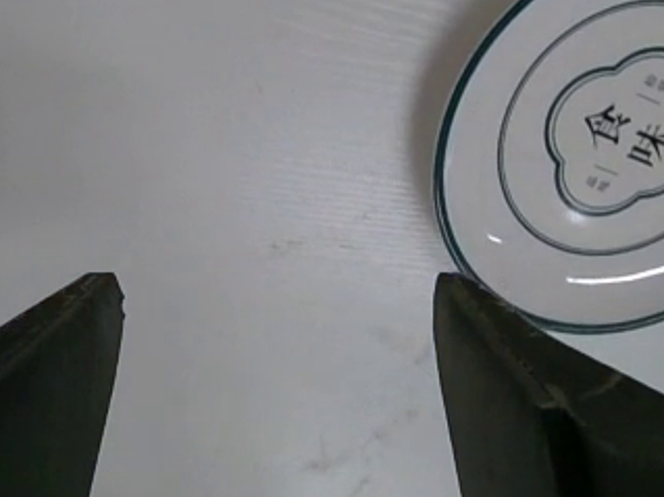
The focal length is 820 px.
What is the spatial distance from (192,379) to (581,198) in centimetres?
19.3

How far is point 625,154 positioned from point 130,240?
21.5 cm

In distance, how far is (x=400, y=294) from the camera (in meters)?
0.374

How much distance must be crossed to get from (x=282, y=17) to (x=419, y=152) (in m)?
0.082

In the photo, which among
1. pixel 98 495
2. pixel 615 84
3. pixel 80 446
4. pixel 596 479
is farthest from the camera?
pixel 98 495

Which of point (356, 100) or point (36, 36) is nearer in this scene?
point (36, 36)

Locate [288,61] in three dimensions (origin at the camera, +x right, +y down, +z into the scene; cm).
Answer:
(-1.7, -7.3, 31.1)

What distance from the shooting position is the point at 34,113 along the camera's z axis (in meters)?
0.302

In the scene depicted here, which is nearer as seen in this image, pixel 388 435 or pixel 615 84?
pixel 615 84

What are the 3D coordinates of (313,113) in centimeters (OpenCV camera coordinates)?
(-0.8, -5.4, 32.3)

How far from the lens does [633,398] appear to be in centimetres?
8.9

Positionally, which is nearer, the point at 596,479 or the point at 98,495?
the point at 596,479

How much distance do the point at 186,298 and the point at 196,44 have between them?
0.112 metres

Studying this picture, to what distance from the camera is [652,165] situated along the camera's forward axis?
360 millimetres

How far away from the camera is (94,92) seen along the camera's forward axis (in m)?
0.303

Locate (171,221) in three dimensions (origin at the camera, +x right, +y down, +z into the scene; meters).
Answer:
(-0.066, -0.011, 0.335)

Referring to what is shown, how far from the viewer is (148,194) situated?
12.89 inches

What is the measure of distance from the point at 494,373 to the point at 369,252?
260mm

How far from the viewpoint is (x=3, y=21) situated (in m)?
0.284

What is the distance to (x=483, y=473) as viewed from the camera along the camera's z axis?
0.361ft

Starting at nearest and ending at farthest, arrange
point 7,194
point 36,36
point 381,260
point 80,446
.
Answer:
point 80,446
point 36,36
point 7,194
point 381,260

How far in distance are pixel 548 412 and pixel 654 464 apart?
22 mm

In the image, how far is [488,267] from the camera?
361mm
